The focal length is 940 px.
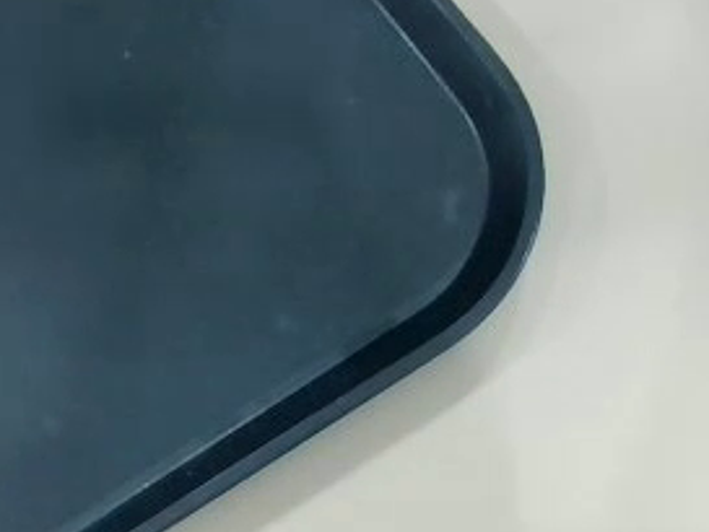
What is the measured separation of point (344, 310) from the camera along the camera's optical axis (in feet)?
0.849

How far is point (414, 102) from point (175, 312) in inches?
3.65

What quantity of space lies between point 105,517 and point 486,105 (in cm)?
15.9

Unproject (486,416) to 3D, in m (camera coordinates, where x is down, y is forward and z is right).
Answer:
(0.040, 0.252, 0.036)

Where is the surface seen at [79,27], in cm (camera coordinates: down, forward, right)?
(-7.8, 28.5, -8.5)

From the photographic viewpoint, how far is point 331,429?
0.252 m

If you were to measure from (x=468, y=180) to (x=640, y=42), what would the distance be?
76 mm

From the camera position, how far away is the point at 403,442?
0.251 meters

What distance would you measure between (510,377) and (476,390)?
0.033ft

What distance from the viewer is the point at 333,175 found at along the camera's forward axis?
0.270 meters

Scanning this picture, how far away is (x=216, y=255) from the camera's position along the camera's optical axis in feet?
0.864

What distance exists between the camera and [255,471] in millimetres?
237

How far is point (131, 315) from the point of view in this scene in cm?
25.9

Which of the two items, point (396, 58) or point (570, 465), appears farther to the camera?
point (396, 58)

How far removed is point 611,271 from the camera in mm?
264

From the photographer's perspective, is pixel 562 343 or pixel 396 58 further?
pixel 396 58

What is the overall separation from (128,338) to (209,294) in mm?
26

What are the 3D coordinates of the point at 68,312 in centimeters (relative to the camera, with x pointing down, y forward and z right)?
(1.2, 25.9, -8.1)

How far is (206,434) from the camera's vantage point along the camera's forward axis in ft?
0.819

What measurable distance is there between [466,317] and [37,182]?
132mm
